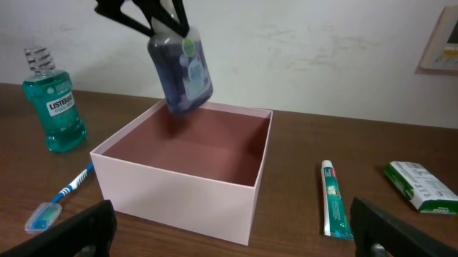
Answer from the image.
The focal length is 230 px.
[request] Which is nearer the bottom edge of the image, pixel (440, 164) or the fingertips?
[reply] The fingertips.
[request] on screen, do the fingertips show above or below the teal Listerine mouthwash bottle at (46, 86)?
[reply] Below.
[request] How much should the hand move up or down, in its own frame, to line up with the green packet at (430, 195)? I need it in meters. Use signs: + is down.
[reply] 0.145
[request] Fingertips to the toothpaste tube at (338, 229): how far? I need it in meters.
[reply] 0.250
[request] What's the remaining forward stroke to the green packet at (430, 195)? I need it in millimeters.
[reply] 178
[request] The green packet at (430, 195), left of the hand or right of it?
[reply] right
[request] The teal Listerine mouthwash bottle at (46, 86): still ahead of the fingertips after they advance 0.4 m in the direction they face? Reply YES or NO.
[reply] NO.
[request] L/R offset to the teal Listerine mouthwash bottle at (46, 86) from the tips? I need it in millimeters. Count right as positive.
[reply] -287
